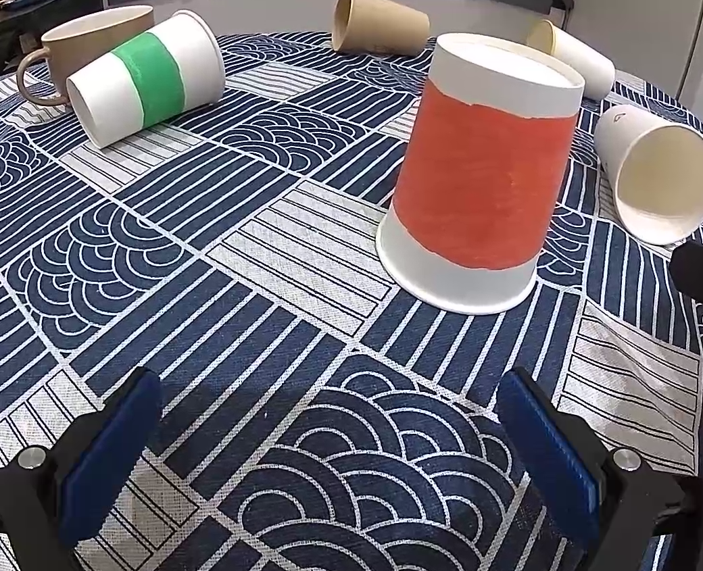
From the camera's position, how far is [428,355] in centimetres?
14.5

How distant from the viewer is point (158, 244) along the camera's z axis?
0.557 feet

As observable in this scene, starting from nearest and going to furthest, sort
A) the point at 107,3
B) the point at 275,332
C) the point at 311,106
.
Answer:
the point at 275,332 < the point at 311,106 < the point at 107,3

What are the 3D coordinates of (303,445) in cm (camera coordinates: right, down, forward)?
(-1.4, 4.9, 11.9)

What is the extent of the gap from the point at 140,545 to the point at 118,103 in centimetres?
22.4

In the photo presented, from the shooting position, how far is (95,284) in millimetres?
151

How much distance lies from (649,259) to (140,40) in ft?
1.091

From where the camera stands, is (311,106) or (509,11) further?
(509,11)

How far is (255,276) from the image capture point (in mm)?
163

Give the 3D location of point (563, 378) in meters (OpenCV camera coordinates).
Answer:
(0.081, 0.036, 0.141)

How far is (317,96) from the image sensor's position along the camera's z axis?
290 millimetres

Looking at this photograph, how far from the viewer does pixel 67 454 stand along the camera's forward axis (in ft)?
0.211

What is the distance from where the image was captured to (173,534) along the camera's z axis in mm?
94

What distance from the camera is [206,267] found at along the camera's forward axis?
0.164m

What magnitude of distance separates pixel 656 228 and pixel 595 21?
999 millimetres

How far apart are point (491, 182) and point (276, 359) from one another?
0.302 feet

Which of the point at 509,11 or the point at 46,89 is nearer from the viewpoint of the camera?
the point at 46,89

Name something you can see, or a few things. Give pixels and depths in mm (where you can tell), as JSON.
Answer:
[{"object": "tan mug", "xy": [92, 51], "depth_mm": 223}, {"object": "green-banded cup", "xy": [149, 78], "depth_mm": 204}, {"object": "orange band", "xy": [484, 182]}, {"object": "brown cup", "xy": [379, 30], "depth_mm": 345}]
